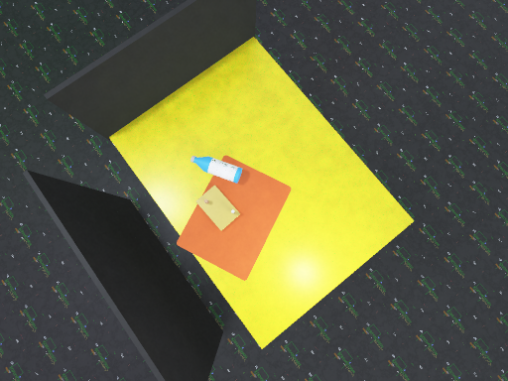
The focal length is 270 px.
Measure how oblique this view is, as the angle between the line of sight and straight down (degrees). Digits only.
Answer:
9
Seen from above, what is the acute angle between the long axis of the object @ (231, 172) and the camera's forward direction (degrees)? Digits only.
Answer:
69
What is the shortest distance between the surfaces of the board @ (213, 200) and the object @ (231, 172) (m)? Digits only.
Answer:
0.038
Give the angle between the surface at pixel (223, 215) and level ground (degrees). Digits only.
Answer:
0
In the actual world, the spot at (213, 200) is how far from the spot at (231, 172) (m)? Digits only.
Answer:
0.147
